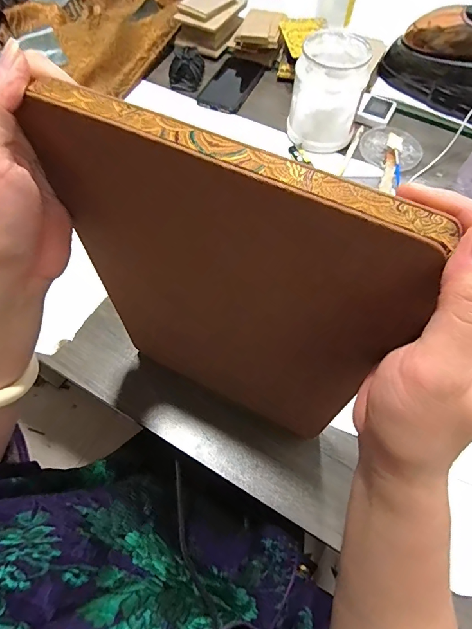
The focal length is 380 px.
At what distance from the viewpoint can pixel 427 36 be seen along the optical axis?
0.711 metres

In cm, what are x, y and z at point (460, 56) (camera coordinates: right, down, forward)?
(40.1, -46.3, 68.8)

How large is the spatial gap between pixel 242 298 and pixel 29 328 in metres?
0.231

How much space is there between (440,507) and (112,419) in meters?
1.129

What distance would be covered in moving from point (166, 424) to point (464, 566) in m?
0.337

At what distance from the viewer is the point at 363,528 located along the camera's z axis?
0.222m

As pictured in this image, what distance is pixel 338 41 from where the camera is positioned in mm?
609

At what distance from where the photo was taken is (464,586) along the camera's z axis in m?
0.370

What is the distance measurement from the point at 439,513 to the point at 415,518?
0.011m

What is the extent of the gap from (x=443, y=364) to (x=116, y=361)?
1.328ft

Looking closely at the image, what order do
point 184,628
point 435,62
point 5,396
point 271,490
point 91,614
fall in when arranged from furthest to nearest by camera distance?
point 435,62
point 271,490
point 5,396
point 184,628
point 91,614

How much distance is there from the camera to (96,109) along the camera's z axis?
0.185 metres

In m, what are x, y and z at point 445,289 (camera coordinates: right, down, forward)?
(0.080, -0.009, 0.146)

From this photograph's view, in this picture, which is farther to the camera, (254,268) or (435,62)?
(435,62)

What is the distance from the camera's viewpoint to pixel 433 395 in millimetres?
150

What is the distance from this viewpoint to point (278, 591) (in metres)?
0.365

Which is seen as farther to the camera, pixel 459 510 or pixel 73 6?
pixel 73 6

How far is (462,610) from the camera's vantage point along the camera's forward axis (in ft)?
1.184

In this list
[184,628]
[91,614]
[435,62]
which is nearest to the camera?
[91,614]

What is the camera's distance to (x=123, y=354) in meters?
0.482

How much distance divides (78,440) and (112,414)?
0.124 metres

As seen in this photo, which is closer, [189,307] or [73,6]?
[189,307]

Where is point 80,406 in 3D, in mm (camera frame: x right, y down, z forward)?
(-475, 281, 1169)
